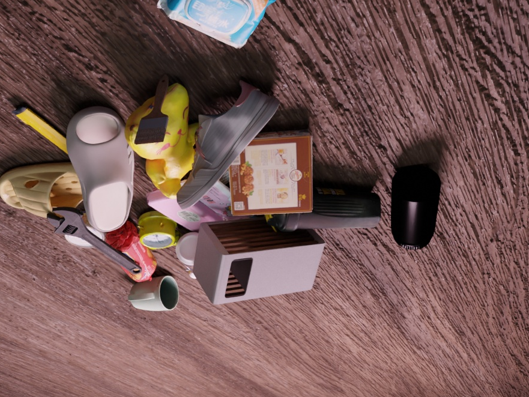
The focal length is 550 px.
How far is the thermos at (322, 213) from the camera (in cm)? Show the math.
Edges: (267, 220), (380, 215)
Physical span across the view ≈ 22.1 cm
Span in the image = √((380 - 267)² + (220 - 215)²) = 113 px
Depth = focal length × physical span / span in the image = 550 × 22.1 / 113 = 107.6 cm
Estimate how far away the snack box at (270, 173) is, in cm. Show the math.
Edges: (270, 132), (270, 214)
Physical span across the view ≈ 14.5 cm
Span in the image = 214 - 132 = 82 px
Depth = focal length × physical span / span in the image = 550 × 14.5 / 82 = 97.3 cm
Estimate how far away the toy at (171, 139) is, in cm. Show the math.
Edges: (178, 83), (165, 196)
Physical span across the view ≈ 19.1 cm
Span in the image = √((178 - 165)² + (196 - 83)²) = 114 px
Depth = focal length × physical span / span in the image = 550 × 19.1 / 114 = 92.1 cm
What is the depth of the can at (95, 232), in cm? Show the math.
Edges: (83, 216), (104, 238)
Physical span across the view ≈ 6.6 cm
Span in the image = √((104 - 83)² + (238 - 216)²) = 30 px
Depth = focal length × physical span / span in the image = 550 × 6.6 / 30 = 121.0 cm
